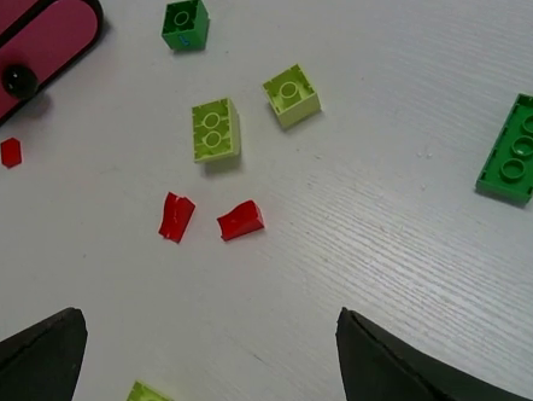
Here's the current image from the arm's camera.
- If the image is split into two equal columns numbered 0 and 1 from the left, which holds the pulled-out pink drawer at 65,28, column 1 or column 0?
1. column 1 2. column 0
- 2. column 0
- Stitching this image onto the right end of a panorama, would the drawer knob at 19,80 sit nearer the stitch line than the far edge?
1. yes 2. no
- 1. yes
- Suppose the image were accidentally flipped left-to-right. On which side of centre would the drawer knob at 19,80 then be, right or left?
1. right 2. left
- 1. right
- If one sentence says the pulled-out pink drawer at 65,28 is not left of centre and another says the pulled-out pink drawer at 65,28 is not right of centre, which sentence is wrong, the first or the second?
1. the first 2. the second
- 1. the first
